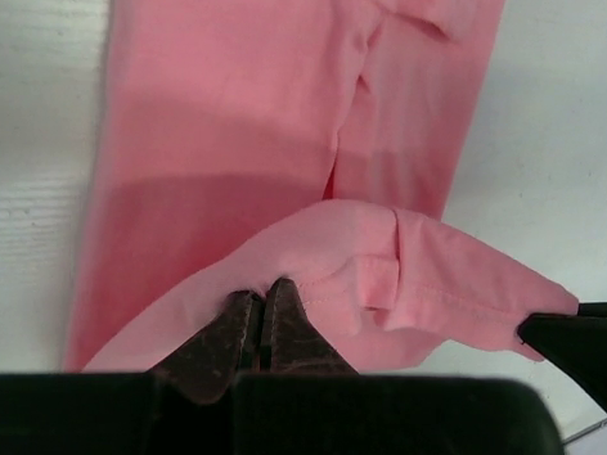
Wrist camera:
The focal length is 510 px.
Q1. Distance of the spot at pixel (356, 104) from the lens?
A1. It's roughly 0.251 meters from the lens.

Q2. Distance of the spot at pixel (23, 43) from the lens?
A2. It's roughly 0.178 meters from the lens.

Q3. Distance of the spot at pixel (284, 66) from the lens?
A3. It's roughly 0.224 meters from the lens.

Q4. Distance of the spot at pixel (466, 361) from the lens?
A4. It's roughly 0.413 meters from the lens.

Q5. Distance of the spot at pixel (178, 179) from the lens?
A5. It's roughly 0.219 meters from the lens.

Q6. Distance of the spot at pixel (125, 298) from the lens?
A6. It's roughly 0.224 meters from the lens.

